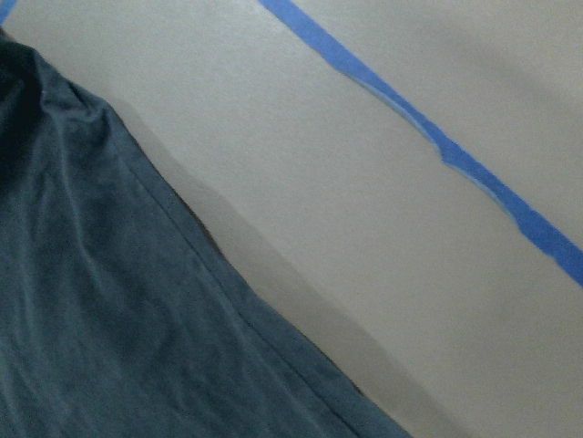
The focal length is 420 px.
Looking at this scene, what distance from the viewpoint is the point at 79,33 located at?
0.239 m

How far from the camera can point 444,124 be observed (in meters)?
0.179

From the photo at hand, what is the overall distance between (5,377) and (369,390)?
0.676 feet

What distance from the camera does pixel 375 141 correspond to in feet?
0.615

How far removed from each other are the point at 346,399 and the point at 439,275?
0.224 feet

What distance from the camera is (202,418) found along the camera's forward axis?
0.206 m

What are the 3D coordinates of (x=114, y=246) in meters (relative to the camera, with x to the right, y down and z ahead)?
(-0.095, 0.016, 0.226)

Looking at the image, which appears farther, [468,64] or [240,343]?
[240,343]

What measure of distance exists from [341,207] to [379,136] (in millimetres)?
36

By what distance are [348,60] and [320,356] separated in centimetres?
13.5

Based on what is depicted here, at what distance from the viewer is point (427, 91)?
18.2 cm

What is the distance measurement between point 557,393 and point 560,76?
0.125 metres

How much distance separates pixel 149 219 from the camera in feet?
0.730

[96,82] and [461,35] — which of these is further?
[96,82]

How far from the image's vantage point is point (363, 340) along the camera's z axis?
186 millimetres

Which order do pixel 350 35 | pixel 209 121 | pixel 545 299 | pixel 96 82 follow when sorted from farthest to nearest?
pixel 96 82
pixel 209 121
pixel 350 35
pixel 545 299

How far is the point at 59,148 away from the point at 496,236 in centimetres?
22.4

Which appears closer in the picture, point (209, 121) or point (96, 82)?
point (209, 121)

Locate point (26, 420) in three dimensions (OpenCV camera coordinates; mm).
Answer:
(-148, 113, 234)

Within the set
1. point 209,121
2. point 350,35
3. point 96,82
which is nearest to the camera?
point 350,35

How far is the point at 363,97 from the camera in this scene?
190 mm

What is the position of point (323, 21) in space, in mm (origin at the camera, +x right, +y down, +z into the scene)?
(15, -92, 197)

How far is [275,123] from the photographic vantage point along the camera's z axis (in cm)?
20.2
